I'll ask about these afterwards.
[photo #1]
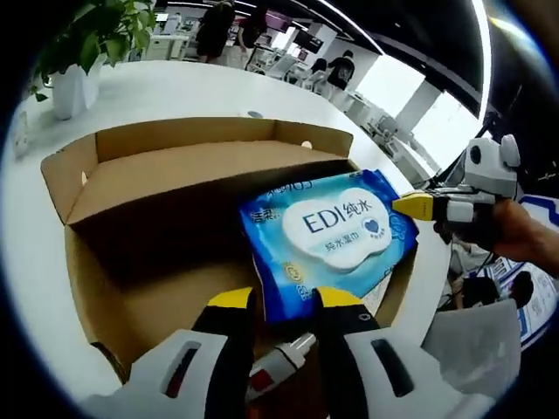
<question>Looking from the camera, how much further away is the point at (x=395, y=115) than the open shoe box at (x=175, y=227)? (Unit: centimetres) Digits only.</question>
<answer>378.9</answer>
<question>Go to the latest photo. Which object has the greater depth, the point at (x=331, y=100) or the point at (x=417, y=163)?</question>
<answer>point at (x=331, y=100)</answer>
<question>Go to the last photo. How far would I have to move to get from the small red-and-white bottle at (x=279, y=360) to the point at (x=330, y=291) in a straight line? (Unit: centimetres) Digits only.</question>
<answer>7.5</answer>
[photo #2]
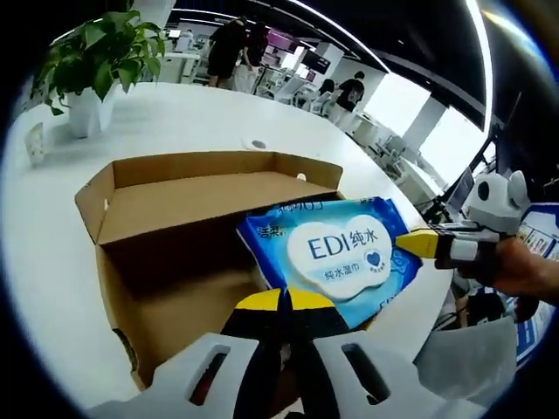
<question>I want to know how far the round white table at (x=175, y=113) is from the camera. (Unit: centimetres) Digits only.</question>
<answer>41.7</answer>
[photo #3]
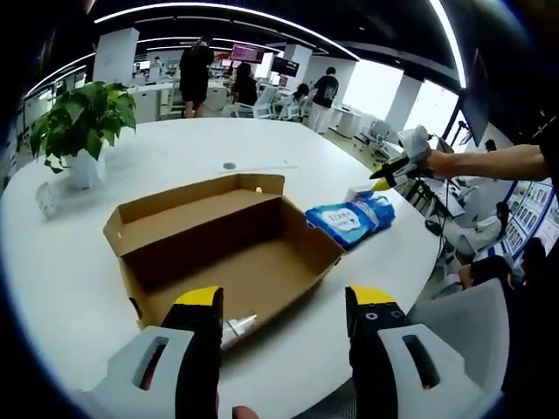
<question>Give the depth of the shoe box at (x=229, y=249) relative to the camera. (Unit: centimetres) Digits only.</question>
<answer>32.0</answer>
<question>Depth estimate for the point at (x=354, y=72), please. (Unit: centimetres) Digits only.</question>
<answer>436.9</answer>
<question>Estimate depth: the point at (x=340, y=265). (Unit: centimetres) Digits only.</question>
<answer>36.2</answer>
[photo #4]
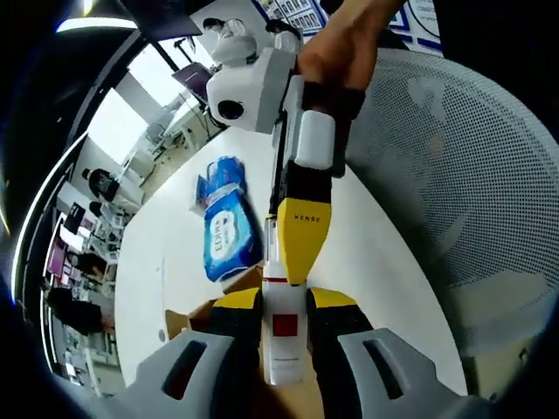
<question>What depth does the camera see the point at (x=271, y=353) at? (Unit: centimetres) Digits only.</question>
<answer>8.9</answer>
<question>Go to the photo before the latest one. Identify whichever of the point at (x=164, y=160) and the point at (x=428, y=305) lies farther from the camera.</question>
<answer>point at (x=164, y=160)</answer>
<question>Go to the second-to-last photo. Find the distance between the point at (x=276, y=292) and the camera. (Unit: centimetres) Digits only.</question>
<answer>28.1</answer>
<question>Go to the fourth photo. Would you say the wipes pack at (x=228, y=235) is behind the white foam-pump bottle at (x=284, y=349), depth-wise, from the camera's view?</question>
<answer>Yes</answer>
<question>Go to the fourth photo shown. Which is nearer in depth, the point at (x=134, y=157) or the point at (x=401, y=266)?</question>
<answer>point at (x=401, y=266)</answer>
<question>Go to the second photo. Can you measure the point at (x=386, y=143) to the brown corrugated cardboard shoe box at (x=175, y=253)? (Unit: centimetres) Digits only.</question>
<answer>496.8</answer>
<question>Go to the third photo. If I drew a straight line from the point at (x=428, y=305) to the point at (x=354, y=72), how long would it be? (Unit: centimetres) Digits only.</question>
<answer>633.2</answer>
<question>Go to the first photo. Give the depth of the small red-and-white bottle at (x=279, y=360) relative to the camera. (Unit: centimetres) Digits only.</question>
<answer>10.8</answer>
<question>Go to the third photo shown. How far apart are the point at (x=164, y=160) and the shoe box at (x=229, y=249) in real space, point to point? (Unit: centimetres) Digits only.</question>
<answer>40.5</answer>
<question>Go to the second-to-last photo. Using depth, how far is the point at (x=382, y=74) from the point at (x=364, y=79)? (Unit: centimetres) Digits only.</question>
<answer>61.2</answer>
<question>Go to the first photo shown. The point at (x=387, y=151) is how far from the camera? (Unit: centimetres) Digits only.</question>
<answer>367.1</answer>
